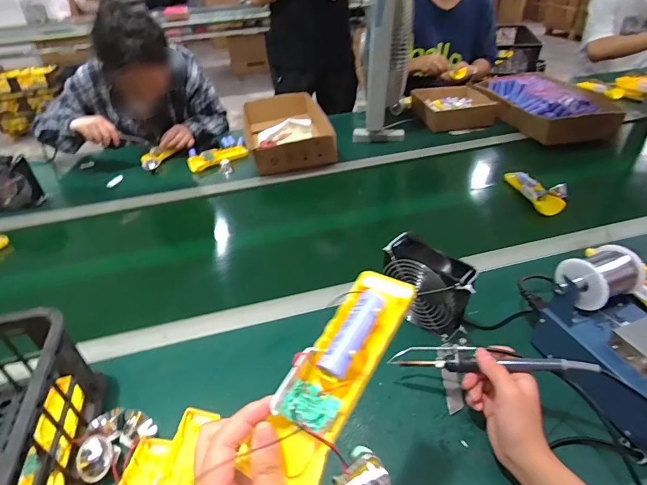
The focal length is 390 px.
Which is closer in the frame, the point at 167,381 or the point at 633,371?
the point at 633,371

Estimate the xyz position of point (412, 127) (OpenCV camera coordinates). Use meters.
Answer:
(0.269, -0.351, 1.180)

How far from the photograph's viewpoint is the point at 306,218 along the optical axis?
1.283 meters

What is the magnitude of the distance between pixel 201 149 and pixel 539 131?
0.982 metres

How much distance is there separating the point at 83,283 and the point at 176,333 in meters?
0.337

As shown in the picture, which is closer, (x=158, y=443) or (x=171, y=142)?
(x=158, y=443)

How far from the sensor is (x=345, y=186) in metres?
1.216

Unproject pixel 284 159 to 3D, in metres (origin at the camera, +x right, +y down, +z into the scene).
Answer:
(-0.098, -0.208, 0.959)

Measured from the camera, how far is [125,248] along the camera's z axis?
110.9cm

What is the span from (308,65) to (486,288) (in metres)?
1.273

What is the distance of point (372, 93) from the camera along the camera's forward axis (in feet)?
3.430

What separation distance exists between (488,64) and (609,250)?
139.9 cm

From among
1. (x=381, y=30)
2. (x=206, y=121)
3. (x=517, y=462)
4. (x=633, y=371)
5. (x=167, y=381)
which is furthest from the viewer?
(x=206, y=121)

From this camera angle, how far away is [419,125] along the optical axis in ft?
3.875

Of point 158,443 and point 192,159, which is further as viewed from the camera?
point 192,159

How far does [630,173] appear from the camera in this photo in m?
1.280

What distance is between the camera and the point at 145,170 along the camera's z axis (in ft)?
3.368

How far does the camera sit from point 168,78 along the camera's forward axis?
1077 mm

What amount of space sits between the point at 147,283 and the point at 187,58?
2.339 ft

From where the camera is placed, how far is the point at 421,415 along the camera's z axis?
1.571 feet

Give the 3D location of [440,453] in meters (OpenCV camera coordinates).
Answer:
(0.132, 0.239, 0.440)

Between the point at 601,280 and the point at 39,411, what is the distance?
0.623 meters

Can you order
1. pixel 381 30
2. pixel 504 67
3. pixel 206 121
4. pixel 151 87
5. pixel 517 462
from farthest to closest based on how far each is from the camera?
pixel 504 67 → pixel 206 121 → pixel 151 87 → pixel 381 30 → pixel 517 462
